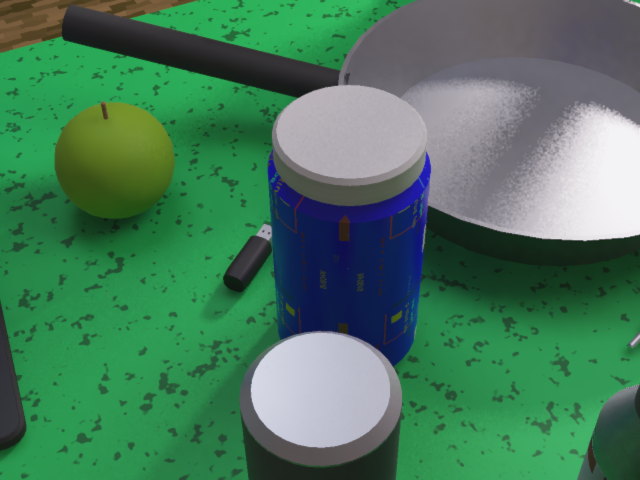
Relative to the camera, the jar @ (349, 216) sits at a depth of 39.8 centimeters.
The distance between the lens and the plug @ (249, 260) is 52.2 centimeters.
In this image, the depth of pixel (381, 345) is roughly 46.2 centimeters.
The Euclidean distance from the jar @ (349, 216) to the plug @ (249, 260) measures 13.5 centimeters.
